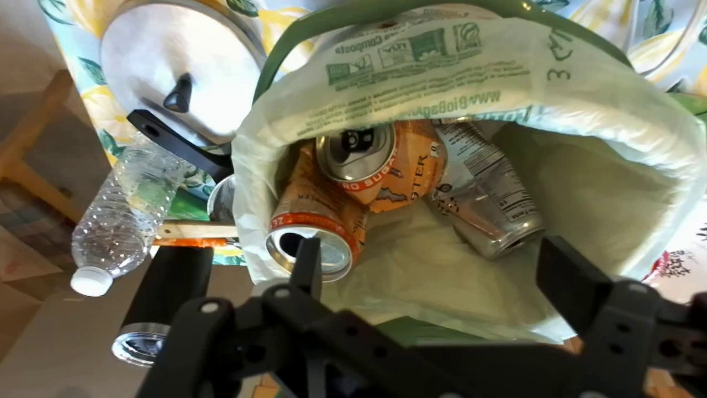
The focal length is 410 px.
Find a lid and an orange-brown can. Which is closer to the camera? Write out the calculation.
Lid: pixel (91, 279), depth ≈ 34.2 cm
Orange-brown can: pixel (384, 161), depth ≈ 23.7 cm
Depths: 23.7 < 34.2
Closer: orange-brown can
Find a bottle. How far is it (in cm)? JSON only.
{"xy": [124, 216], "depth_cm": 38.4}
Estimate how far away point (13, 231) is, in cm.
103.1
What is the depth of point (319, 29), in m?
0.284
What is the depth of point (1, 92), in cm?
124.8
